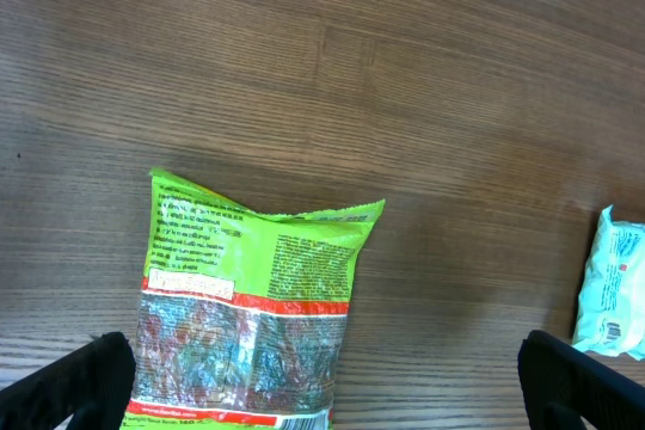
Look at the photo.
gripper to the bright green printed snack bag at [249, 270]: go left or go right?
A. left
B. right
A. left
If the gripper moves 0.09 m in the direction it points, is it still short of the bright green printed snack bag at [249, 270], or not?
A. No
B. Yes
B. Yes
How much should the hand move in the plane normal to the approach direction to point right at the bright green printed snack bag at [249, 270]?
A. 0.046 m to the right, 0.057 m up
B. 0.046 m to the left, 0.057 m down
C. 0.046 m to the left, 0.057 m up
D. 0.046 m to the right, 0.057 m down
B. 0.046 m to the left, 0.057 m down
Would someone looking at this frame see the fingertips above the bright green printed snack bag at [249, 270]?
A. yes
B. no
B. no
